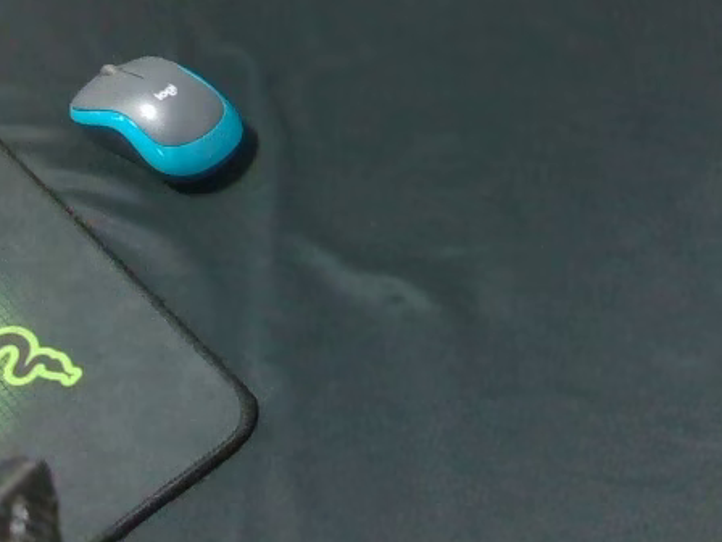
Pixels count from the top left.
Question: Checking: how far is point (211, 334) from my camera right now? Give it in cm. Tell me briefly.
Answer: Depth: 43.1 centimetres.

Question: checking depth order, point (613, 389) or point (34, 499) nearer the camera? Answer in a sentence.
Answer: Point (34, 499) sits closer.

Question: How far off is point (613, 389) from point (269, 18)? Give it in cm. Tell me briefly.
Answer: Roughly 31.1 centimetres.

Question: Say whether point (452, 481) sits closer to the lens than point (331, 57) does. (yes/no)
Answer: yes

